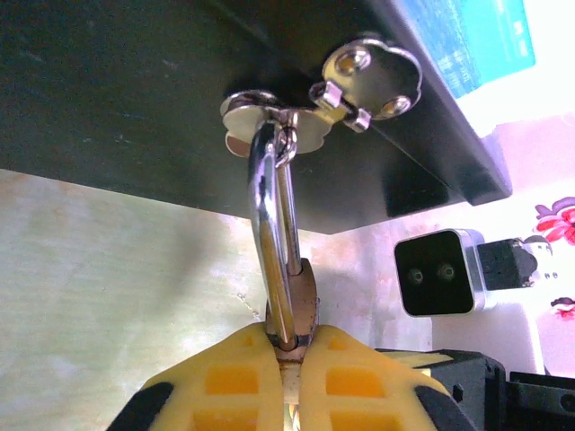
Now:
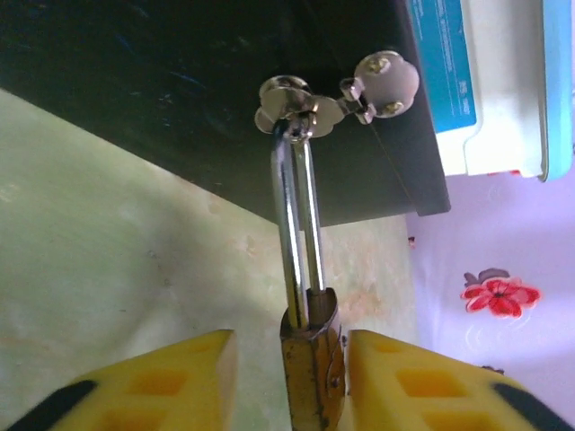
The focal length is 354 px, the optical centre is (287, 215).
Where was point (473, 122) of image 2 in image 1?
[533, 63]
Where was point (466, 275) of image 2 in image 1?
[538, 207]
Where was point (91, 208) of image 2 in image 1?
[191, 278]
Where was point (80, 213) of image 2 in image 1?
[185, 285]
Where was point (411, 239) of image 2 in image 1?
hidden
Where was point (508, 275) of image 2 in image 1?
out of view
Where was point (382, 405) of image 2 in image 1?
on the gripper
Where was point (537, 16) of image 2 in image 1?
out of view
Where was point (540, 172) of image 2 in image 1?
out of view
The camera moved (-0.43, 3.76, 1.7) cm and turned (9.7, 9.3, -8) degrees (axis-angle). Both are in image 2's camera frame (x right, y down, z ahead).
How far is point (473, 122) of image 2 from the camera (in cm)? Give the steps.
Match in image 1: (533, 63)
Lens distortion: small
Corrected for the turn = (533, 63) rotated by (-9.7, -9.3, 8) degrees = (459, 167)
Shift in y = 167 - 122 = 45 px
Pixels from centre = 167 - 215 = -48 px
Depth = (focal length · move down - pixels from centre · move ahead) / shift = (354 · 3.76 - (-48) · 1.7) / 45 = (1331.04 - (-81.6)) / 45 = 1412.64 / 45 = 31.4 cm
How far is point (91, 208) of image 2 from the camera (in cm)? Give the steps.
Match in image 1: (191, 278)
Lens distortion: small
Corrected for the turn = (191, 278) rotated by (-9.7, -9.3, 8) degrees = (107, 328)
Shift in y = 328 - 208 = 120 px
Pixels from centre = 328 - 215 = 113 px
Depth = (focal length · move down - pixels from centre · move ahead) / shift = (354 · 3.76 - 113 · 1.7) / 120 = (1331.04 - 192.1) / 120 = 1138.94 / 120 = 9.5 cm
